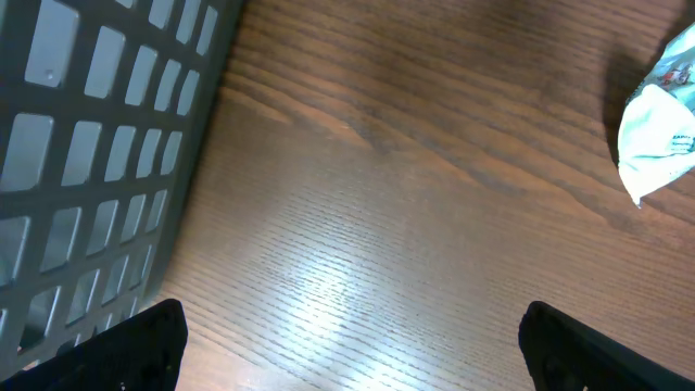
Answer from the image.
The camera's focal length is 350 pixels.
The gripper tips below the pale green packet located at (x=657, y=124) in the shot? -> Yep
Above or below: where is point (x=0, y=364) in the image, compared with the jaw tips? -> Below
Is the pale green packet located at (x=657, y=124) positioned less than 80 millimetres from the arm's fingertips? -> Nope
